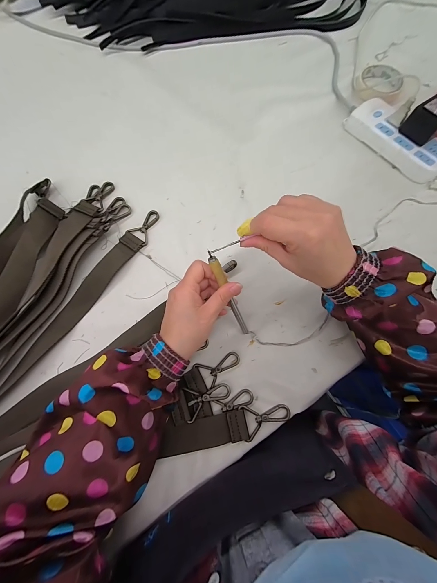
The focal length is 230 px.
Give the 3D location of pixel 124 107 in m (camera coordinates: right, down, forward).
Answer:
(-0.196, -0.385, 0.477)

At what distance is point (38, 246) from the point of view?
1.161 ft

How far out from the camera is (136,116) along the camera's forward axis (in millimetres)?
471

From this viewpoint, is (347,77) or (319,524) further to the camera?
(347,77)

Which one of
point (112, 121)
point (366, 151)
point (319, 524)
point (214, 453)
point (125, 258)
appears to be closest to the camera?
point (319, 524)

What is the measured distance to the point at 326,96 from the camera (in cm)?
46.3

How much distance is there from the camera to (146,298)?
0.346 metres

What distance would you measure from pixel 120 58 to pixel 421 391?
0.801m

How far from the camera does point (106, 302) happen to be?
34.4cm

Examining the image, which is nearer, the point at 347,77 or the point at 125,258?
the point at 125,258

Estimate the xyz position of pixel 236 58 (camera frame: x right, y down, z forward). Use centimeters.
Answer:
(3.9, -52.0, 50.8)

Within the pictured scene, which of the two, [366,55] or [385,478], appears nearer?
[385,478]

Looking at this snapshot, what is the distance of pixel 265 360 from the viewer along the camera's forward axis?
314 mm

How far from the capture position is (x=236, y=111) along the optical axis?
1.492 feet

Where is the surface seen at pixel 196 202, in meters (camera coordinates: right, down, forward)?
(-0.039, -0.155, 0.397)

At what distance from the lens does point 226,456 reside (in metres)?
0.276

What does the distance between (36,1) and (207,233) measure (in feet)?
2.346

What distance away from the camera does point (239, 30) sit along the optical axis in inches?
20.90

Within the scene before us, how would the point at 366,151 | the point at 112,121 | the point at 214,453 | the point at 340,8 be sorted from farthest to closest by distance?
the point at 340,8 > the point at 112,121 > the point at 366,151 > the point at 214,453

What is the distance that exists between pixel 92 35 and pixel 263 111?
44.2cm

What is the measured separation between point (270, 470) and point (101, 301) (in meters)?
0.312

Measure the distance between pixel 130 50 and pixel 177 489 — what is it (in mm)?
815

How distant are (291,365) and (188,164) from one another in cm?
38.9
